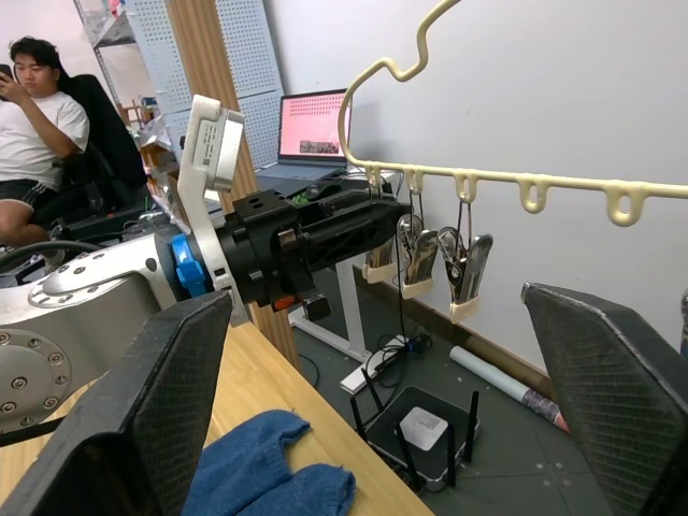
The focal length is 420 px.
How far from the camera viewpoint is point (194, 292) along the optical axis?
0.713ft

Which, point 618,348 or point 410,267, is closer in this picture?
point 618,348

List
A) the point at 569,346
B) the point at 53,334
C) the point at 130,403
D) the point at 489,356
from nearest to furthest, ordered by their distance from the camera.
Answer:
the point at 130,403 → the point at 569,346 → the point at 53,334 → the point at 489,356

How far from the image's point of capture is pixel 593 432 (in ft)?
0.257

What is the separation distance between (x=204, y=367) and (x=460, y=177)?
19.4cm

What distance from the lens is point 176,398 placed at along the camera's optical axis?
7.1 centimetres

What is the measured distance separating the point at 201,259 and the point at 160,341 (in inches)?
5.90

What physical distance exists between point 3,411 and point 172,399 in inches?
6.67

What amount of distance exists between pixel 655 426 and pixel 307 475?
32.7cm

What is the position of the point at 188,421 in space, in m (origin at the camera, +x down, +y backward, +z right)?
(0.030, -0.076, -0.029)

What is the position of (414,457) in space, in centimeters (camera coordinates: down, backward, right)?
(50.0, -104.0, 17.0)

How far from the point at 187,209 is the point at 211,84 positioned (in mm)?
294

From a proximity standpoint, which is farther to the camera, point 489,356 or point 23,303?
point 489,356

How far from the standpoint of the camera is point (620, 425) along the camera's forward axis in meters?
0.070

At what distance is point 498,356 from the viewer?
1.308 m

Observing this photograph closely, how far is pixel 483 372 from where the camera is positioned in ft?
4.273

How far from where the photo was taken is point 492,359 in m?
1.329

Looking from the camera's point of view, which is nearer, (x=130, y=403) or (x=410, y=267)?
(x=130, y=403)

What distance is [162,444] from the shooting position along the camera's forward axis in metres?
0.066

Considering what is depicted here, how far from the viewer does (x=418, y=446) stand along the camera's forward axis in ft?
3.470

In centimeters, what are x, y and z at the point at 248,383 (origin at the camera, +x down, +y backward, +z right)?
(13.8, -45.6, -10.5)

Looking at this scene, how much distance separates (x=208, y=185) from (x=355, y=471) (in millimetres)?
268

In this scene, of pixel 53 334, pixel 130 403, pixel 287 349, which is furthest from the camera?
pixel 287 349
